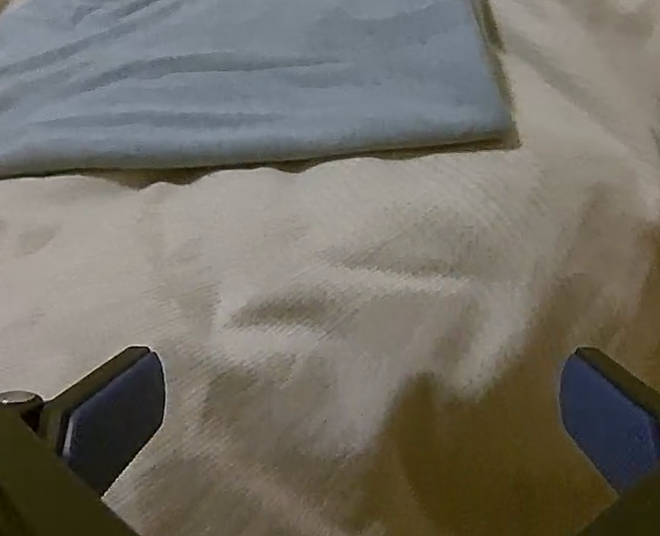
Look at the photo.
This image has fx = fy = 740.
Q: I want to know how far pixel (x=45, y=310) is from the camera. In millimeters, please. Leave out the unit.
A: 241
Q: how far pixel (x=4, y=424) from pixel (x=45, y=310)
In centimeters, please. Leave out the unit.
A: 16.7
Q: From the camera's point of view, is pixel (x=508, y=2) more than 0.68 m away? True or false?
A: false
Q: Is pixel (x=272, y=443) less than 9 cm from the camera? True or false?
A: false
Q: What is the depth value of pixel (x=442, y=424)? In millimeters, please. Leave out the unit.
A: 230
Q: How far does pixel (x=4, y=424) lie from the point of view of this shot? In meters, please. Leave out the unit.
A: 0.085
